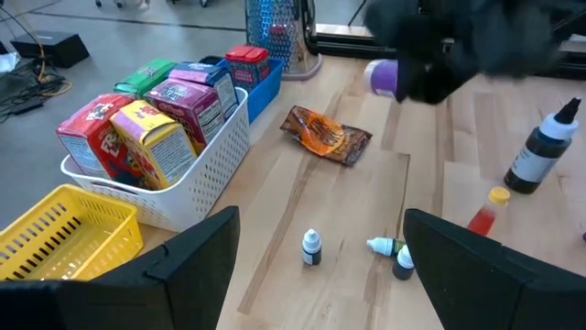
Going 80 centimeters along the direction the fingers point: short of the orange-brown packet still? no
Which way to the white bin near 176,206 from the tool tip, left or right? left
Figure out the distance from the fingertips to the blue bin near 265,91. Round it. 42 centimeters
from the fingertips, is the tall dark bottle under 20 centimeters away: no
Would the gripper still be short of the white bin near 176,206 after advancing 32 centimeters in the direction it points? no
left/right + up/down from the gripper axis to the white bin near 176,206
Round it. 13 centimeters to the left, then 8 centimeters down
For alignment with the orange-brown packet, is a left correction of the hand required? no
